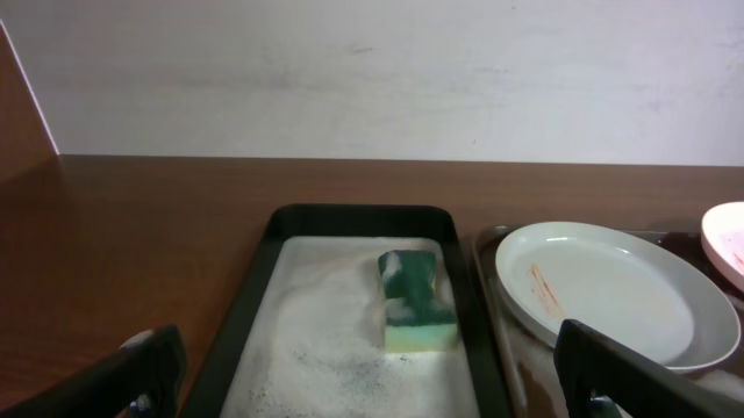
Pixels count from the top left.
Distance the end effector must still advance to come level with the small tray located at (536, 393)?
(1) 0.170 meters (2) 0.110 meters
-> (2)
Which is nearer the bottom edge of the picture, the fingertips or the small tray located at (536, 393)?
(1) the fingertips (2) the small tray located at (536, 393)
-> (2)
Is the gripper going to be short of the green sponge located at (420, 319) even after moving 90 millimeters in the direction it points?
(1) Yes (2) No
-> (1)
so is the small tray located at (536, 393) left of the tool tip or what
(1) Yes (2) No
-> (2)
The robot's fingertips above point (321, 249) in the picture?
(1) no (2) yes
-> (1)
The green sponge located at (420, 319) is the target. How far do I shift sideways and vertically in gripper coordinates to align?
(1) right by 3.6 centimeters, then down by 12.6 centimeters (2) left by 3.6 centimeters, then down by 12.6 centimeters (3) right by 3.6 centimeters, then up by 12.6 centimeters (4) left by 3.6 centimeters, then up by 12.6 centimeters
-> (1)
